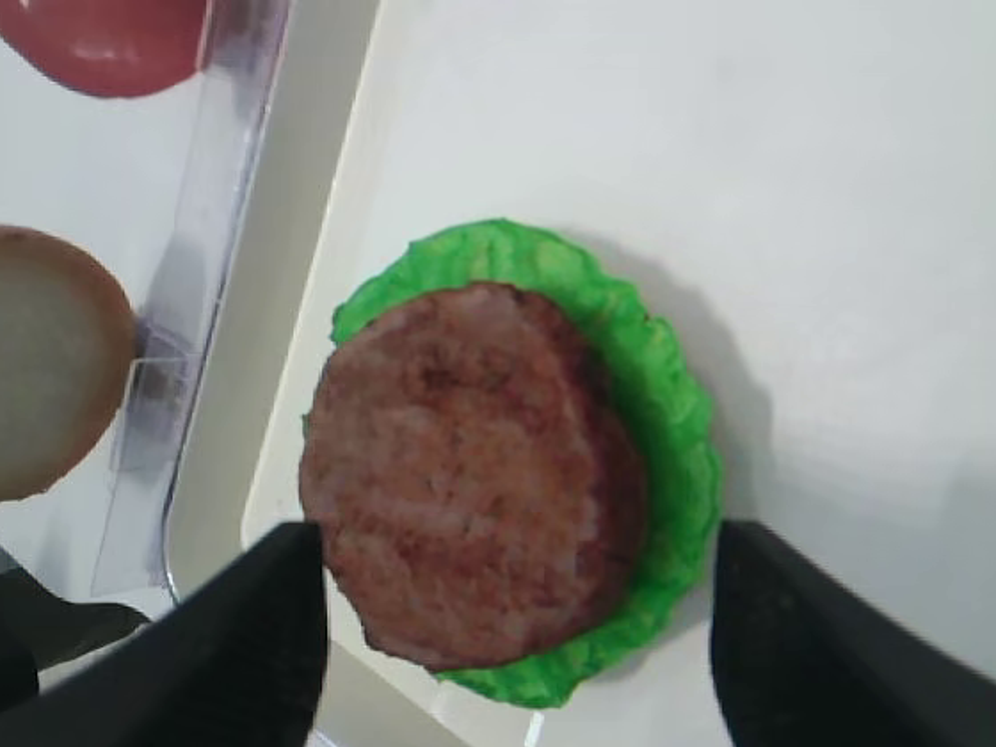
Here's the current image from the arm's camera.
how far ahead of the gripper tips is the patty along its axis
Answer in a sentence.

Moving straight along its axis, the tool tip reaches the level of the patty after 6.1 cm.

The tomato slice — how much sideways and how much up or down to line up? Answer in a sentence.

Aligning the claw with the tomato slice in the end effector's frame takes 11.4 cm left and 6.9 cm up.

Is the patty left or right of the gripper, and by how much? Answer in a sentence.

The left/right displacement of the patty relative to the tool tip is 0.9 cm left.

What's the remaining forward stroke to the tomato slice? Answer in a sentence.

Measured along the approach axis, the fingertips are short of the tomato slice by 16.0 cm.

